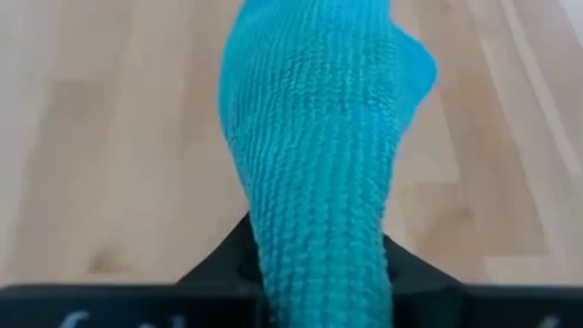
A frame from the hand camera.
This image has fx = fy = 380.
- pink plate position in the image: no pink plate in this image
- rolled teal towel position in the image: (322, 253)
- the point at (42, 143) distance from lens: 22.6 cm
